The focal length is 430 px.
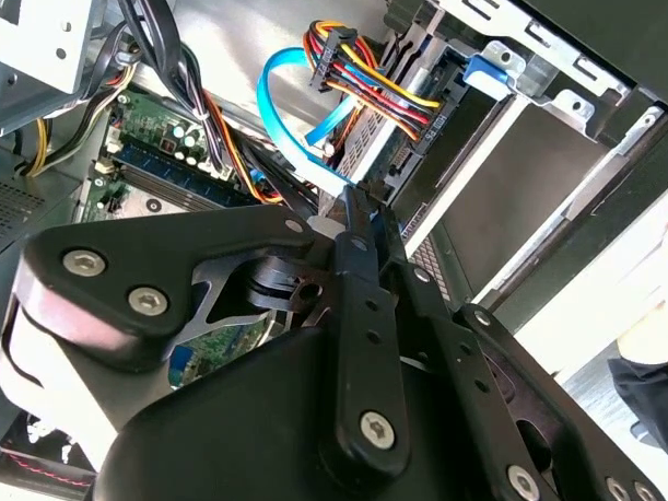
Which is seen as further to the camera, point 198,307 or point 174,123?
point 174,123

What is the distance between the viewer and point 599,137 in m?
0.162

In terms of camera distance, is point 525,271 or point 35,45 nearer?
point 35,45

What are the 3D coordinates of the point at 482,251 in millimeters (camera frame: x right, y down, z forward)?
(89, 0, 260)

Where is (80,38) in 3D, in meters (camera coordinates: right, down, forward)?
(-0.089, -0.074, 0.149)

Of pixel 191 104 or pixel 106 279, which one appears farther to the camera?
pixel 191 104

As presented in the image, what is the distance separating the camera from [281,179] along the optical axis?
0.275 metres

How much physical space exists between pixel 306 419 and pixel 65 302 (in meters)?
0.041

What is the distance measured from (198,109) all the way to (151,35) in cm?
5.9

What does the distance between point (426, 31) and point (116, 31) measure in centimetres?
15.5

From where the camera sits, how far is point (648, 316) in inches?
17.10

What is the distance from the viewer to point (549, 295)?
0.196 m

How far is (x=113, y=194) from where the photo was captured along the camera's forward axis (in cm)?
34.0

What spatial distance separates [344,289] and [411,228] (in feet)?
0.377

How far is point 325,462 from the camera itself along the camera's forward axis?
0.206ft

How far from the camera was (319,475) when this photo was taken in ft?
0.201

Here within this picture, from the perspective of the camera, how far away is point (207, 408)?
63 mm

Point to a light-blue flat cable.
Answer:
(276, 120)
